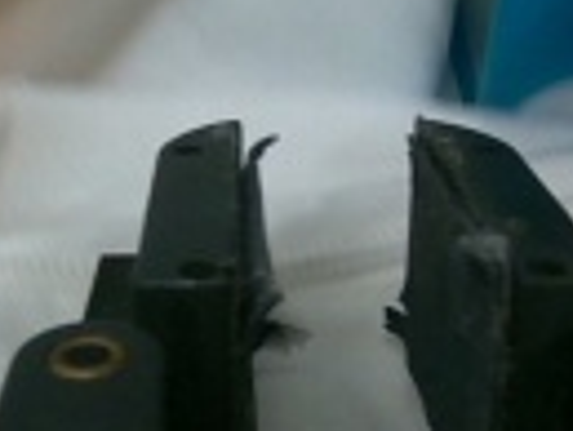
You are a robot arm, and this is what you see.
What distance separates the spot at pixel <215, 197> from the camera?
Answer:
~8.9 cm
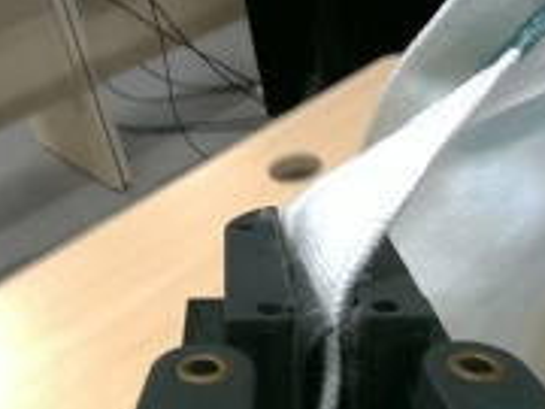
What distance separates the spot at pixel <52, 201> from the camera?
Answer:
~209.7 cm
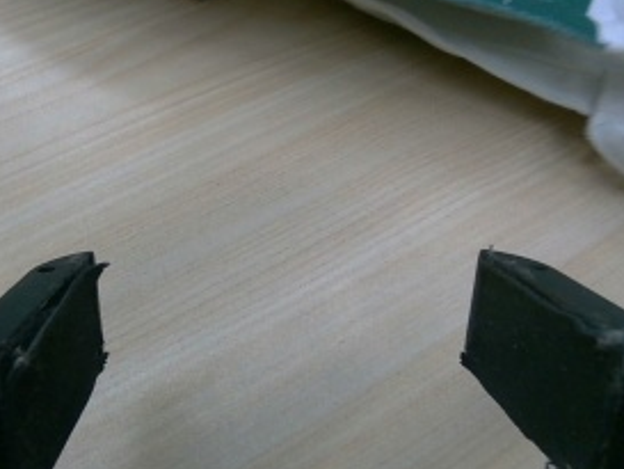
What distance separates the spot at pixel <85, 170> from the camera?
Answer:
~15.6 cm
